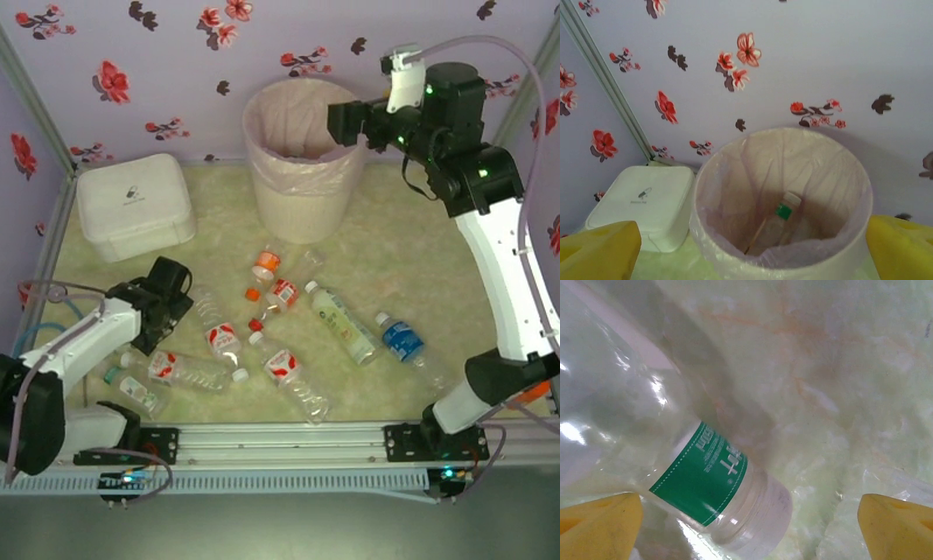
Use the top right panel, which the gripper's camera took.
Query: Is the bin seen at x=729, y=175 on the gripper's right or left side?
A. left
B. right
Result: A. left
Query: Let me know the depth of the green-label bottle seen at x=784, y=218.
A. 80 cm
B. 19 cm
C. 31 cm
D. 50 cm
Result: D. 50 cm
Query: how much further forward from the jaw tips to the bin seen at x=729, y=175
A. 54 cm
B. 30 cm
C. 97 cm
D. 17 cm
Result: B. 30 cm
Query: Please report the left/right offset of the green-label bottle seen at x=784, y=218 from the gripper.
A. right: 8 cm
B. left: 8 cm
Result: A. right: 8 cm
